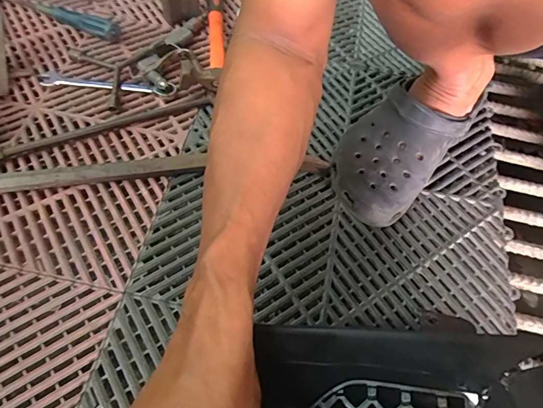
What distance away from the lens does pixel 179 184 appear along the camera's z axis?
0.451 metres

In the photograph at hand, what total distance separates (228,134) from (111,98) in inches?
11.19

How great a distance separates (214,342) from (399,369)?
0.146 m

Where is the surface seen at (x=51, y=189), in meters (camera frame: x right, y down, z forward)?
(-0.248, -0.016, 0.434)

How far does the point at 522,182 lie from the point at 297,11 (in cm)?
42.0

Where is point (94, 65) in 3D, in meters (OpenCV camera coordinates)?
(-0.250, -0.195, 0.537)

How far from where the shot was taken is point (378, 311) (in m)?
0.401

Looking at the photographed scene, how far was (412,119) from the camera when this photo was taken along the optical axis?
0.433m

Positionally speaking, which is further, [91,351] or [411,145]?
[411,145]

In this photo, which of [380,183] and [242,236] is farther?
[380,183]

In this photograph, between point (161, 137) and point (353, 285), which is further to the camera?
point (161, 137)

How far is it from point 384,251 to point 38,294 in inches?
14.25

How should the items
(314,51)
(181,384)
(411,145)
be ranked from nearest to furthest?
(181,384)
(314,51)
(411,145)

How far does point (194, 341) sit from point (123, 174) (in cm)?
25.7

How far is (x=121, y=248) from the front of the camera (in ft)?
1.377

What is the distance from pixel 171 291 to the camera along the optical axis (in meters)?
0.392

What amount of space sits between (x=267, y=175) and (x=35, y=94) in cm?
40.9

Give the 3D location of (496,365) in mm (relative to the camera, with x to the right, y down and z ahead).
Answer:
(156, 112, 273)

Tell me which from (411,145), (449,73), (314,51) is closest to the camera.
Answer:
(314,51)

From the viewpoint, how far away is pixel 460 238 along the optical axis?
0.447 m

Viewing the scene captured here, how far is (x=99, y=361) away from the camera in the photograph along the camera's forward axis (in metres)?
0.358

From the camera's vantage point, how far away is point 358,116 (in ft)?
1.752

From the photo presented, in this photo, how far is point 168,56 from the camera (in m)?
0.529
